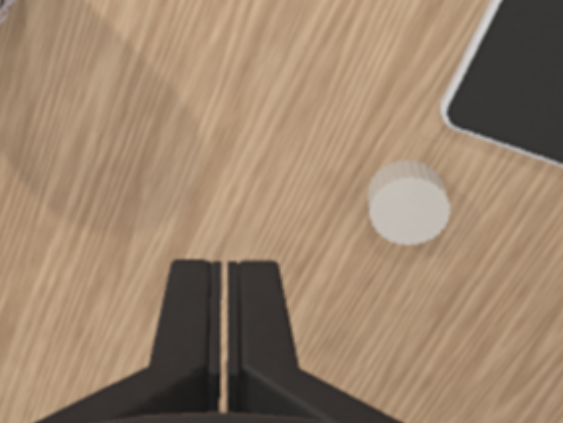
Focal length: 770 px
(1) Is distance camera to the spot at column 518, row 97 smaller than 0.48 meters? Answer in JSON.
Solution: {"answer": true}
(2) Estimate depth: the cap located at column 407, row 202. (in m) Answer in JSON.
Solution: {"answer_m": 0.370}
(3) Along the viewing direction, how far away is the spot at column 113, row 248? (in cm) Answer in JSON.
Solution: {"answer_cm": 41.3}
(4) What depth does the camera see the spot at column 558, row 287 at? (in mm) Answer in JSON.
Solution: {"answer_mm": 412}
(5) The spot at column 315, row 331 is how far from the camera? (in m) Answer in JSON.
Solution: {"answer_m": 0.434}
